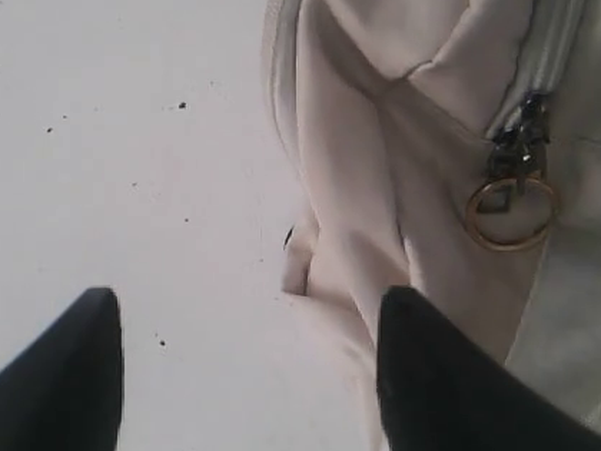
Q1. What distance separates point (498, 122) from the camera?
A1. From the lens, point (498, 122) is about 22.2 cm away.

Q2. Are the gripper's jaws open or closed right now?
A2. The gripper is open, with a wide gap between its two dark fingers.

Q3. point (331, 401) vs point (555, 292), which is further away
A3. Given point (331, 401) and point (555, 292), the farther one from the lens is point (331, 401).

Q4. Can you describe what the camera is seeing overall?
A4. A pale pinkish fabric item with a zipper lies in folds on the right side of a white surface. The surface has a few small dark specks on it. Two dark, blurry gripper fingers reach in from the bottom of the view.

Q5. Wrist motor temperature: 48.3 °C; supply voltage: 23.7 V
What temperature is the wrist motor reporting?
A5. The wrist motor is reporting 48.3 °C.

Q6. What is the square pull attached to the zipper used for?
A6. The pull on the zipper is a round ring, not a square.

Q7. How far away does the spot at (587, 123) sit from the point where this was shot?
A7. The camera is separated from the spot at (587, 123) by 23.3 cm.

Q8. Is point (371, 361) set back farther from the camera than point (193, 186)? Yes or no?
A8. No

